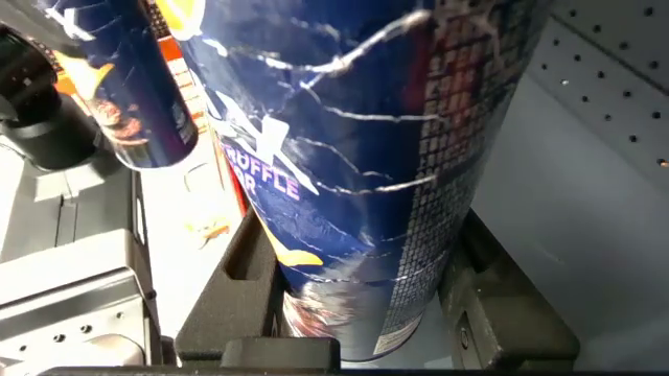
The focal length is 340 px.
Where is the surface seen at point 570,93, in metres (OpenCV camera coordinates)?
(0.212, -0.084, 0.303)

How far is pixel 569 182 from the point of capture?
11.03 inches

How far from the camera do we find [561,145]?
297 millimetres

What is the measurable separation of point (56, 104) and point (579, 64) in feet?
1.80

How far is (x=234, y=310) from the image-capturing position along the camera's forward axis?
79mm

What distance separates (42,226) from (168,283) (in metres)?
0.16

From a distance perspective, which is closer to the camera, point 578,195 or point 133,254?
point 578,195

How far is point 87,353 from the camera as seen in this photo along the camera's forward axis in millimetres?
335

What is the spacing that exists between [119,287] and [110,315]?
3.0 centimetres

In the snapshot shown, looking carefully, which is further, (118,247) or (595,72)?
(118,247)

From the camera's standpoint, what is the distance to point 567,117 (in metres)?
0.31

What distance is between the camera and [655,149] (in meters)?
0.25

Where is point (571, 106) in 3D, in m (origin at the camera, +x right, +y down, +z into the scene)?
(0.214, -0.074, 0.305)

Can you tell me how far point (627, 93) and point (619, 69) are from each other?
0.02 metres

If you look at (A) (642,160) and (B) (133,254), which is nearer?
(A) (642,160)

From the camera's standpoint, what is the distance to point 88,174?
1.424 feet

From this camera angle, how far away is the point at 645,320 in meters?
0.23

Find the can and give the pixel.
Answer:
(355, 179)
